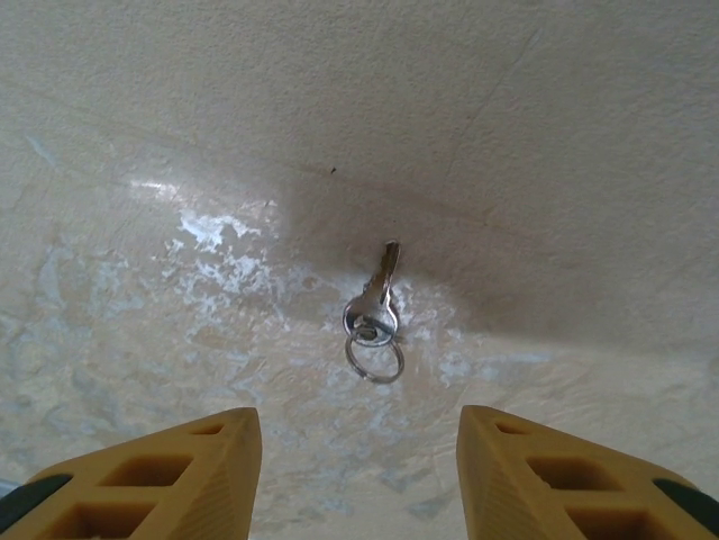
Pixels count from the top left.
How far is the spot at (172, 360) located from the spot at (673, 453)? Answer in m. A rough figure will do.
around 0.14 m
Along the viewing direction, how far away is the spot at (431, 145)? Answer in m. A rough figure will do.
around 0.09 m
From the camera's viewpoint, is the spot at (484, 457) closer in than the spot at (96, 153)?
yes
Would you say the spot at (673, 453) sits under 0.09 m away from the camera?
no
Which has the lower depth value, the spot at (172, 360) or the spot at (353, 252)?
the spot at (353, 252)
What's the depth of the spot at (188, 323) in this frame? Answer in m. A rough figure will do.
around 0.12 m
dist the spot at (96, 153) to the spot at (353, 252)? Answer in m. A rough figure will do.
around 0.06 m
